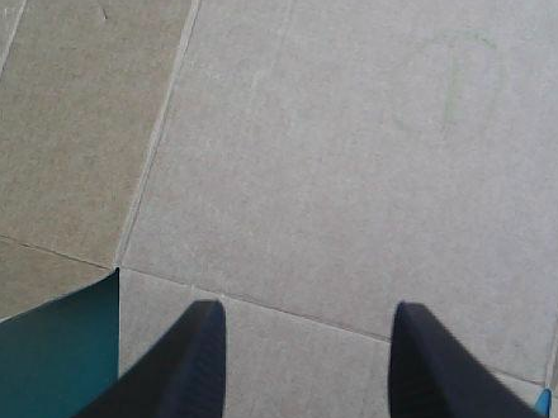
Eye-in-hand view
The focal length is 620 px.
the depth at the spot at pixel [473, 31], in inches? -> 10.8
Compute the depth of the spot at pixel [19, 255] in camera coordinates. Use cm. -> 29.1
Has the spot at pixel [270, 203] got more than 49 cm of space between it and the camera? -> no
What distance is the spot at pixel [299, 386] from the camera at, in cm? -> 26.3
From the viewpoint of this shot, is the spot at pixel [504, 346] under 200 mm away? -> no
